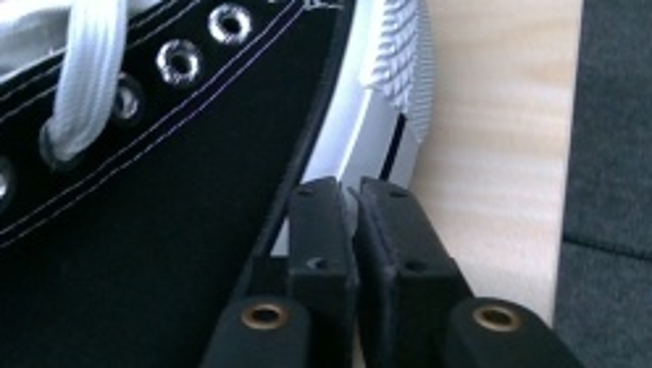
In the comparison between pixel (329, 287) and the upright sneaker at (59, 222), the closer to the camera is pixel (329, 287).
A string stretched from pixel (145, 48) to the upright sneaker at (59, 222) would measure 0.042 m.
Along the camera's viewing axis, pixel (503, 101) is 0.174 m out.
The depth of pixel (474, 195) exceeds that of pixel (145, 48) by 0.033 m.
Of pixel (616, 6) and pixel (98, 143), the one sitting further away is pixel (616, 6).
